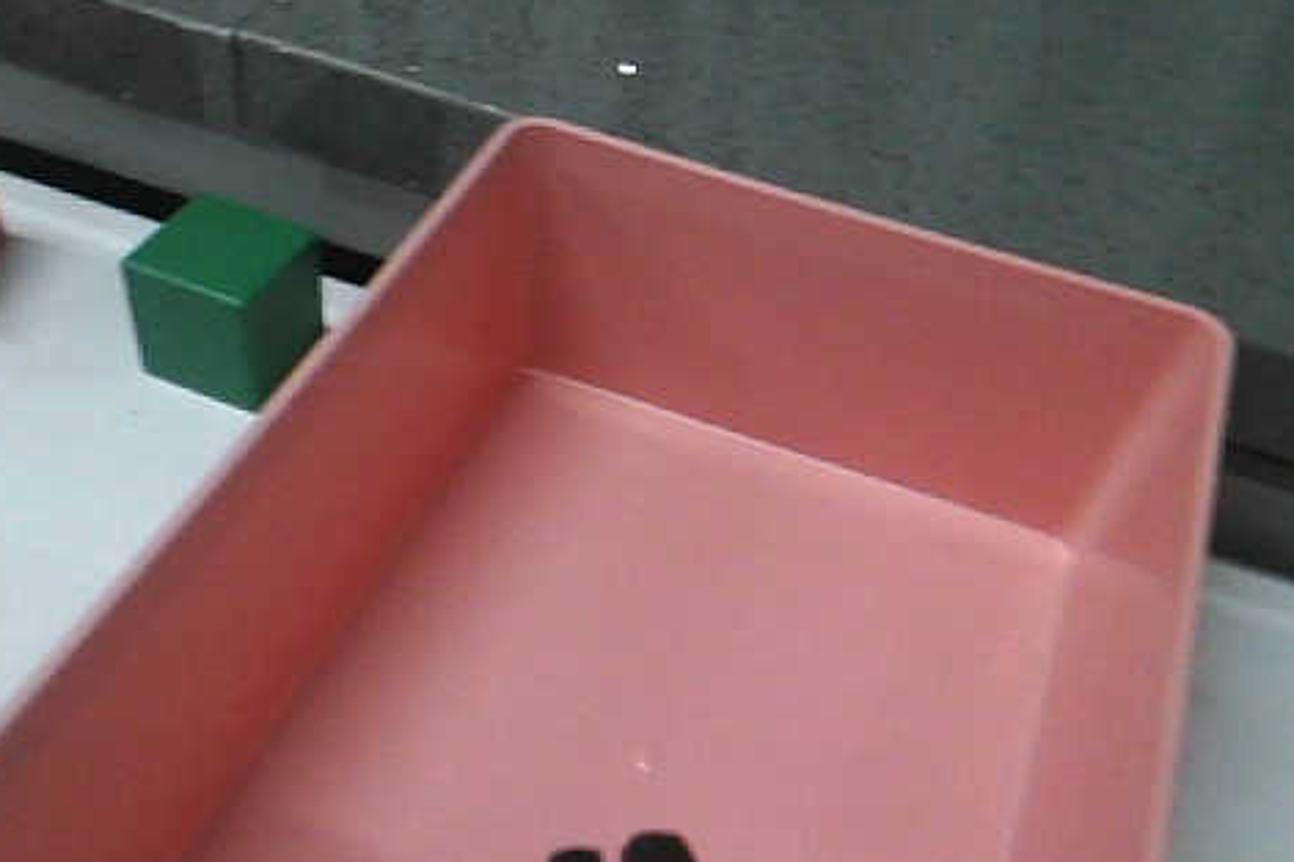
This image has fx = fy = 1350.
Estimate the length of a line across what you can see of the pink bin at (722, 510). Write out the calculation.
Actual size ≈ 24.8 cm
Edge pixels: (91, 621), (1173, 761)
Apparent size = √((1173 − 91)² + (761 − 621)²) = 1091 px
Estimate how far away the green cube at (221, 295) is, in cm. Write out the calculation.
Actual size ≈ 6.8 cm
Edge pixels: (187, 387), (254, 210)
Apparent size = √((254 − 187)² + (387 − 210)²) = 189 px
Depth = focal length × actual size / apparent size = 1350 × 6.8 / 189 = 48.6 cm
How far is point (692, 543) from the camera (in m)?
0.464
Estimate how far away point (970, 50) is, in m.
0.530
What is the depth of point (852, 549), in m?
0.470
